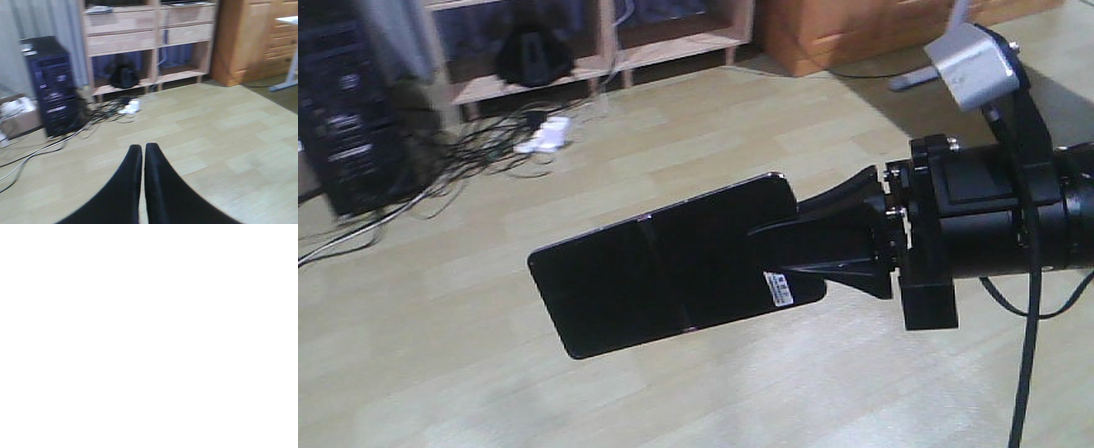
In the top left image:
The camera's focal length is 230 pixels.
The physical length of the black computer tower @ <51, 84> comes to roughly 2.4 feet.
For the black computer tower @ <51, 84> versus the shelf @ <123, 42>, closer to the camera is the black computer tower.
